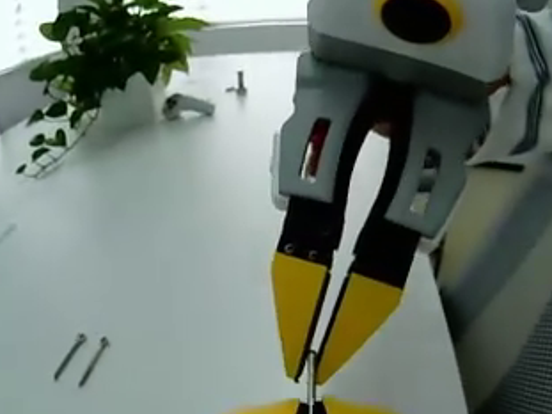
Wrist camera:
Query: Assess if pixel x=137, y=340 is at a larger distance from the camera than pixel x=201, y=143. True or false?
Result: False.
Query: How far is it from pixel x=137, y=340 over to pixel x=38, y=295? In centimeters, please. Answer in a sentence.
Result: That's roughly 15 cm.
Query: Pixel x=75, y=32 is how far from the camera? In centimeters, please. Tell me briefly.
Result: Close to 71 cm.
